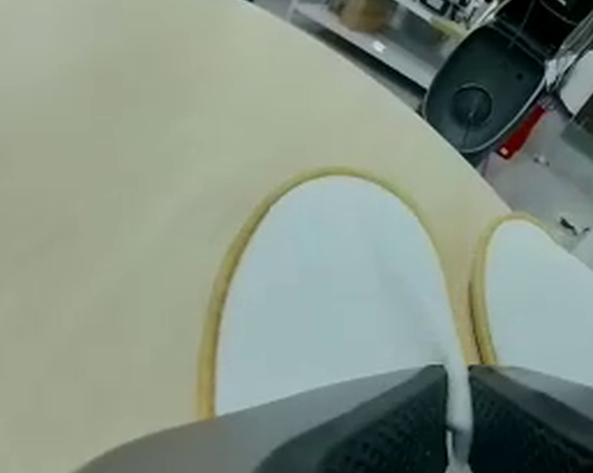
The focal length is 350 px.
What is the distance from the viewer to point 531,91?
88.2cm

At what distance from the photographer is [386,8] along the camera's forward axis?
2565 millimetres

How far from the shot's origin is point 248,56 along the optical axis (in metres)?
0.347

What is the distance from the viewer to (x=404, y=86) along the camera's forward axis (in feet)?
8.662

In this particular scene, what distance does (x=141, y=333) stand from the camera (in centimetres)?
17.4

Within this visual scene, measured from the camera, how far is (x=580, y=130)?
11.545 ft

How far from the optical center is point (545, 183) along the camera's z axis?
2.247 metres
